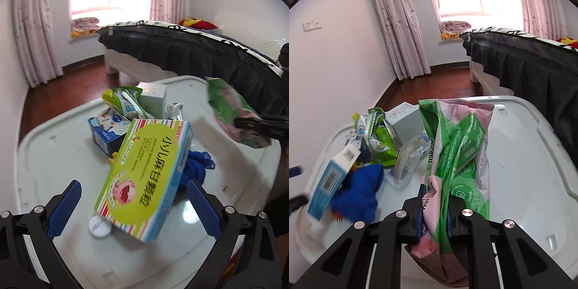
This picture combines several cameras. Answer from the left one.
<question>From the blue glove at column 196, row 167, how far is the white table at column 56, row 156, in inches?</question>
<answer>Approx. 9.8 in.</answer>
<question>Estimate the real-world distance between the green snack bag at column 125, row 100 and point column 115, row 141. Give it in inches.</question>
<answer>Approx. 3.0 in.</answer>
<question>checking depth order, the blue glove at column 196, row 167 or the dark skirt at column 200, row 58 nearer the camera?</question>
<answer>The blue glove.</answer>
